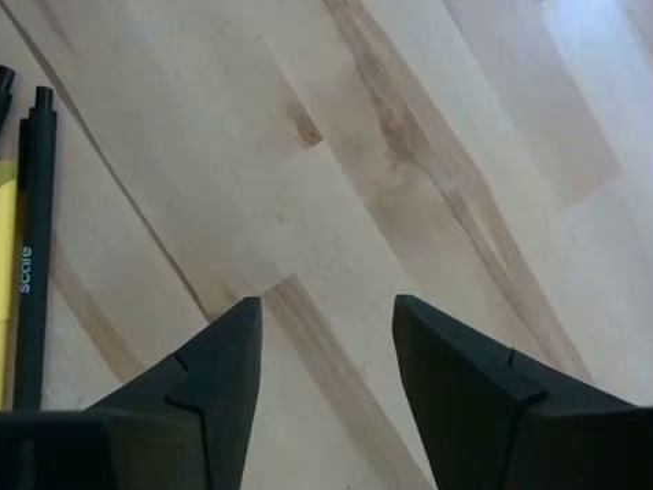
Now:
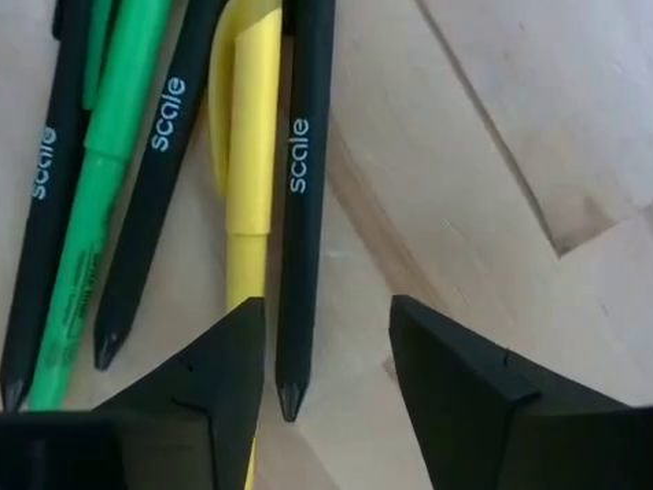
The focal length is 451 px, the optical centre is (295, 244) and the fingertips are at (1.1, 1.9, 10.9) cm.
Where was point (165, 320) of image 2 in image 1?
out of view
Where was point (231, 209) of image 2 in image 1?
out of view
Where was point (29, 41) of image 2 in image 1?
out of view
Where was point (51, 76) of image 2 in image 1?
out of view
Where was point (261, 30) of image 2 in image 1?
[2, 192]
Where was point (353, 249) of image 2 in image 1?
[73, 327]
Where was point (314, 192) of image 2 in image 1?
[37, 292]
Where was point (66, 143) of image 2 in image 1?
out of view
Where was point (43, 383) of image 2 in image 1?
out of view
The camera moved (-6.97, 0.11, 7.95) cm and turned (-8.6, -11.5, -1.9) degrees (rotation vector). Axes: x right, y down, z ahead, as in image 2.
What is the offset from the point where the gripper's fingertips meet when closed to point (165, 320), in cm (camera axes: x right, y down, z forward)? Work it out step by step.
Same point in image 1: out of view, so can't triangulate
Depth: about 12.6 cm
Right of the camera = (x - centre x) * depth / focal length = (165 - 295) * 12.6 / 451 = -3.6 cm
Down from the camera = (y - centre y) * depth / focal length = (320 - 244) * 12.6 / 451 = 2.1 cm
Offset = (right, down, depth) - fingertips = (-3.6, 2.1, 12.6) - (1.1, 1.9, 10.9) = (-4.7, 0.2, 1.7) cm
Is that point where the fingertips would close? maybe
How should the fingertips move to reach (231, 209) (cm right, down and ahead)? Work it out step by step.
Same point in image 1: out of view, so can't triangulate
Depth: about 11.5 cm
Right of the camera = (x - centre x) * depth / focal length = (231 - 295) * 11.5 / 451 = -1.6 cm
Down from the camera = (y - centre y) * depth / focal length = (209 - 244) * 11.5 / 451 = -0.9 cm
Offset = (right, down, depth) - fingertips = (-1.6, -0.9, 11.5) - (1.1, 1.9, 10.9) = (-2.7, -2.8, 0.6) cm
Is that point where the fingertips would close? no
